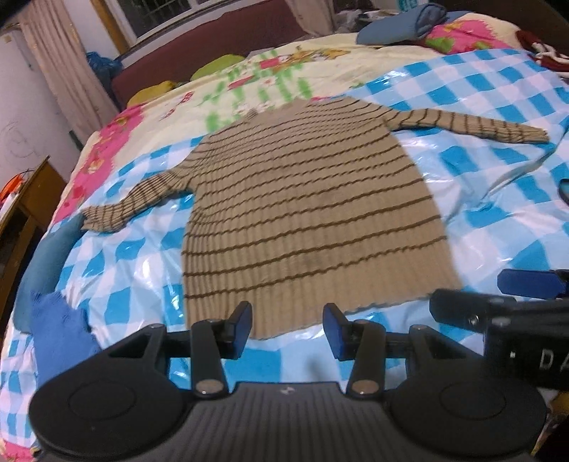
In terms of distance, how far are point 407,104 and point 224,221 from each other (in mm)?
437

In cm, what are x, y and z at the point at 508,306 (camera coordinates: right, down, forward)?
(8.8, 2.4, 7.5)

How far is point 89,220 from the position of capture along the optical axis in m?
0.485

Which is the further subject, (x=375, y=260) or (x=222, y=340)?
(x=375, y=260)

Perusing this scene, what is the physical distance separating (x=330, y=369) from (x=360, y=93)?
56.3cm

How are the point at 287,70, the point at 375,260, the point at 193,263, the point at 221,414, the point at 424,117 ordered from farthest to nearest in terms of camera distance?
the point at 287,70 → the point at 424,117 → the point at 193,263 → the point at 375,260 → the point at 221,414

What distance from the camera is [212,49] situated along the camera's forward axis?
152.1 cm

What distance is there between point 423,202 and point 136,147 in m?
0.788

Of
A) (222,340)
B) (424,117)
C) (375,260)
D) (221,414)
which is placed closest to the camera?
(221,414)

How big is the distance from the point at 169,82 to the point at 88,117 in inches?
30.53

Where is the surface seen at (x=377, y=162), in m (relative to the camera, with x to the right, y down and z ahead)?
(0.132, -0.121, 0.354)

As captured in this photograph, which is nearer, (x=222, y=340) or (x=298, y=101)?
(x=222, y=340)

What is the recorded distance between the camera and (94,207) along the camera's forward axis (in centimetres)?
47.5

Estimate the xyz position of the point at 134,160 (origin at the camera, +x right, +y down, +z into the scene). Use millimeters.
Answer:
(-396, -224, 585)

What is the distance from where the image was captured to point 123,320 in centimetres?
31.2

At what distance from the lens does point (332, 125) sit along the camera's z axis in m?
0.456

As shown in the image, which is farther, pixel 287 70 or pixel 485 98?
pixel 287 70

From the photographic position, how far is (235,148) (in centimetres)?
50.1

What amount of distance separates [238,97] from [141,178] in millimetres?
333

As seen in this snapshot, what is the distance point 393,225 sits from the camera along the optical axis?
0.957 feet

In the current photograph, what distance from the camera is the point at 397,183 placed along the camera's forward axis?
1.034 ft

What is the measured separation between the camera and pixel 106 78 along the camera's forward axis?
146.6 cm

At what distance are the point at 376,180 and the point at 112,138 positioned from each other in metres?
1.141
